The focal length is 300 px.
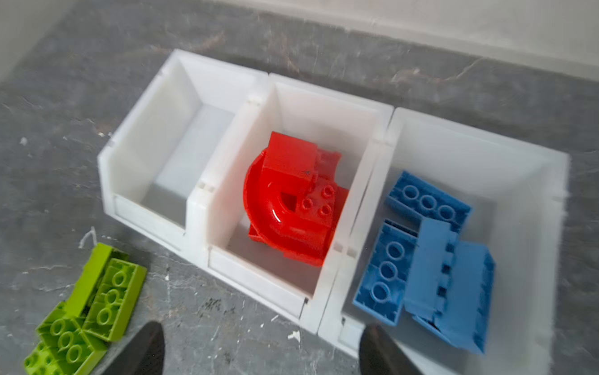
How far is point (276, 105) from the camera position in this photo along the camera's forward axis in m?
0.30

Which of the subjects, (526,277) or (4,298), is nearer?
(526,277)

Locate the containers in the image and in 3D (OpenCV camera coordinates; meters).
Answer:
(322, 99), at (0.019, -0.076, 0.279)

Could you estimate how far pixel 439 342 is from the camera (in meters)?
0.27

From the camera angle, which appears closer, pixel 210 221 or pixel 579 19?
pixel 210 221

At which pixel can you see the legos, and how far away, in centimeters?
(289,174), 22.7 centimeters

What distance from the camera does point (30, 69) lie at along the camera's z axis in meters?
0.45

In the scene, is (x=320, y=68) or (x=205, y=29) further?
(x=205, y=29)

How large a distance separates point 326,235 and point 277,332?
0.10 metres

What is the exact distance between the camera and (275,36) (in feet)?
1.39

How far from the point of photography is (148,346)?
80mm

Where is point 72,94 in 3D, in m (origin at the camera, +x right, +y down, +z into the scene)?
(-0.352, -0.134, 0.420)

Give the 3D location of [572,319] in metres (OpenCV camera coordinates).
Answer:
(0.211, 0.095, 0.272)

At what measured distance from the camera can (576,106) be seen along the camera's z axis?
0.34 metres

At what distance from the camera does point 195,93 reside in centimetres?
36.3

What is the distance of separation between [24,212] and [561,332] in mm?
562

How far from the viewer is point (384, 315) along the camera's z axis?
23.8cm

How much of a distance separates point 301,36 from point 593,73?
33.5 centimetres

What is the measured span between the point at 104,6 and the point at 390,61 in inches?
20.15
